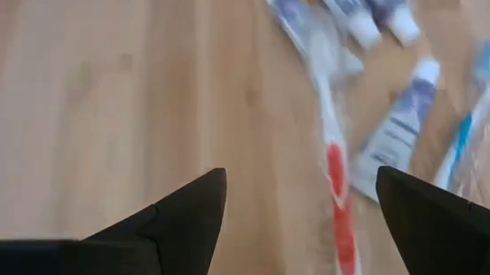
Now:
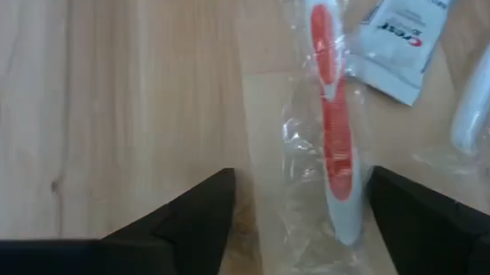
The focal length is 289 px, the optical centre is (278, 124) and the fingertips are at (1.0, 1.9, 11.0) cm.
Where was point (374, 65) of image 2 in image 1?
[368, 182]
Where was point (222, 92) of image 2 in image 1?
[263, 200]
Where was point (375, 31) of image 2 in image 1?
[368, 159]
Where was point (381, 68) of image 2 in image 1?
[372, 185]
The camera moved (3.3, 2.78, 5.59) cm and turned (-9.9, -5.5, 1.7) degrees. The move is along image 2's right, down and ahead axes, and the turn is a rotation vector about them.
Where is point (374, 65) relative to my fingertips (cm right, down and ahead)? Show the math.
In image 1: (368, 182)
Lens distortion: small
Without the rotation = (368, 182) rotated by (9.9, 5.5, -1.7) degrees = (398, 129)
Shift in y = 129 - 65 = 64 px
Pixels from centre = 129 - 124 = 5 px
Depth = (focal length × move down - pixels from centre × move ahead) / shift = (289 × 2.78 - 5 × 5.59) / 64 = (803.42 - 27.95) / 64 = 775.47 / 64 = 12.1 cm
Right of the camera = (x - centre x) × depth / focal length = (374 - 278) × 12.1 / 289 = 4.0 cm
Down from the camera = (y - centre y) × depth / focal length = (65 - 124) × 12.1 / 289 = -2.5 cm
Offset = (right, down, depth) - fingertips = (4.0, -2.5, 12.1) - (1.0, 1.9, 11.0) = (3.0, -4.4, 1.1) cm
Between the fingers? no
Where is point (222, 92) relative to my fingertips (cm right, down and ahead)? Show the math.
In image 1: (263, 200)
Lens distortion: small
Without the rotation = (263, 200) rotated by (9.9, 5.5, -1.7) degrees = (292, 148)
Shift in x = 292 - 222 = 70 px
Pixels from centre = 292 - 278 = 14 px
Depth = (focal length × move right - pixels from centre × move ahead) / shift = (289 × 3.3 - 14 × 5.59) / 70 = (953.7 - 78.26) / 70 = 875.44 / 70 = 12.5 cm
Right of the camera = (x - centre x) × depth / focal length = (222 - 278) × 12.5 / 289 = -2.4 cm
Down from the camera = (y - centre y) × depth / focal length = (92 - 124) × 12.5 / 289 = -1.4 cm
Offset = (right, down, depth) - fingertips = (-2.4, -1.4, 12.5) - (1.0, 1.9, 11.0) = (-3.4, -3.3, 1.5) cm
Between the fingers? no
